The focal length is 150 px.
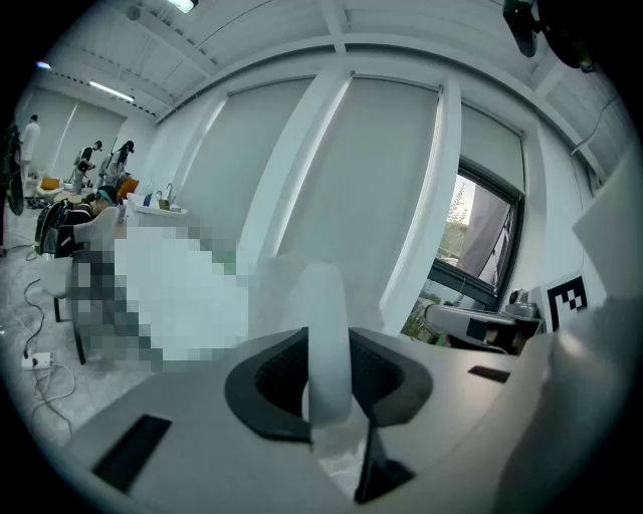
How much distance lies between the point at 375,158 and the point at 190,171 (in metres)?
2.095

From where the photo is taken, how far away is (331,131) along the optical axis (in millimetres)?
909

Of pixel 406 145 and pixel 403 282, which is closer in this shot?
pixel 403 282

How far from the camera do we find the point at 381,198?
83.1 cm

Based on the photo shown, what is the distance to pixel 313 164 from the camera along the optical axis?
3.106ft

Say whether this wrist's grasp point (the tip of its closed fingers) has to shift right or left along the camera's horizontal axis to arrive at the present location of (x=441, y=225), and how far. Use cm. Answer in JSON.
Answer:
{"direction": "right", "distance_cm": 53.2}

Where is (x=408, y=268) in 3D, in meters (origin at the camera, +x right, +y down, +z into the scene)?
(0.397, 0.063, 0.643)

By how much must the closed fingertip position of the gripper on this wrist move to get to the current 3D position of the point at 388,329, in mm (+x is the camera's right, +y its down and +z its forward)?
(307, 305, 538)

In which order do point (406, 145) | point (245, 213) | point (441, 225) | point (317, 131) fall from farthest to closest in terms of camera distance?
point (245, 213) > point (317, 131) > point (406, 145) > point (441, 225)

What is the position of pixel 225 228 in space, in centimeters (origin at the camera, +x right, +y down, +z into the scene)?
(-84.2, -23.2, 118.3)

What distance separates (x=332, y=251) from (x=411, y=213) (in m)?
0.522

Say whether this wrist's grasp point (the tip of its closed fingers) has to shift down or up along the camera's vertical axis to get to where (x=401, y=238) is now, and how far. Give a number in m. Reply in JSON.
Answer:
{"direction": "up", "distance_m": 0.148}

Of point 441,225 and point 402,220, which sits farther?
point 402,220

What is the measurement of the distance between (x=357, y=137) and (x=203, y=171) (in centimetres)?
161.9

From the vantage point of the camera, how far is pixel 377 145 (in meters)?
0.825

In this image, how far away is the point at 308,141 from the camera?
854 mm

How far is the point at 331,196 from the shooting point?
0.917 meters

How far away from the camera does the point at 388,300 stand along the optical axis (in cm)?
76.9

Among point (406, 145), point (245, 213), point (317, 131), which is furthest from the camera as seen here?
point (245, 213)

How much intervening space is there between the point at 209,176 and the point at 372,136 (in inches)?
61.81

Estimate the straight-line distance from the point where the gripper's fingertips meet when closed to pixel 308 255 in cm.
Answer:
86.0

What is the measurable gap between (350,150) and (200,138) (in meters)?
1.962

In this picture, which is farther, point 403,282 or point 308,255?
point 308,255

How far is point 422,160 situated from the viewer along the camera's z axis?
752 millimetres

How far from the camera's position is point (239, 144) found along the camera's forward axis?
1.152m

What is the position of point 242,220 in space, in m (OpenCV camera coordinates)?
(-0.641, -0.280, 1.126)

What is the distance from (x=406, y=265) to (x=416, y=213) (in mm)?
324
